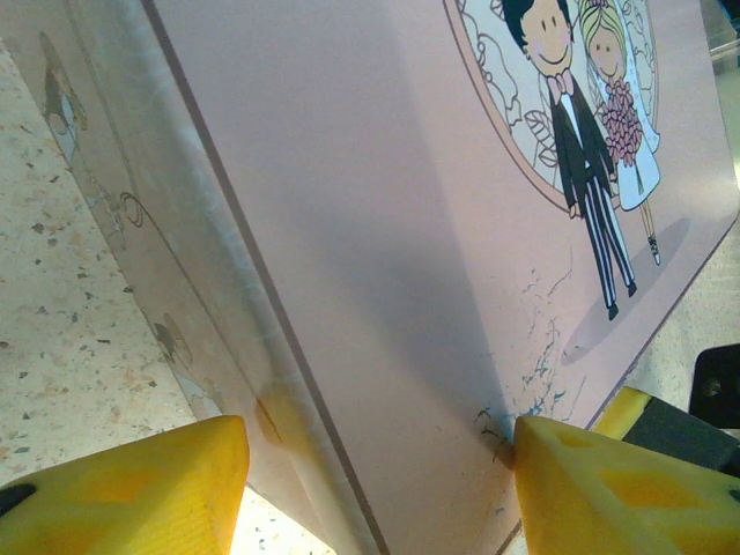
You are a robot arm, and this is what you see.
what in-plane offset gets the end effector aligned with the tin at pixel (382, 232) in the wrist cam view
0.0 inches to the right and 1.8 inches up

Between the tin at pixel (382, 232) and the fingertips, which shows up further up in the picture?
the tin at pixel (382, 232)

